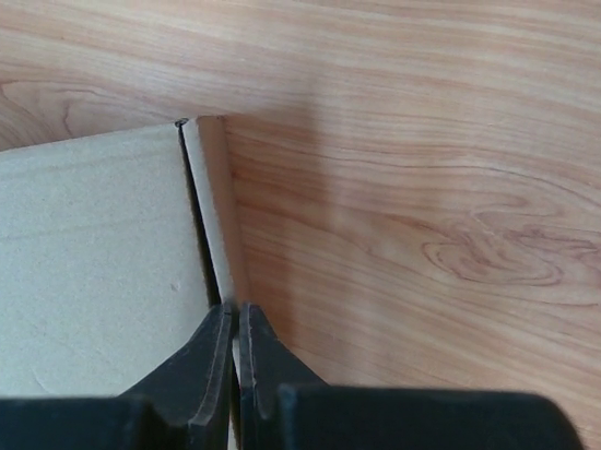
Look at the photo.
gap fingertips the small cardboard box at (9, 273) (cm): 8.3
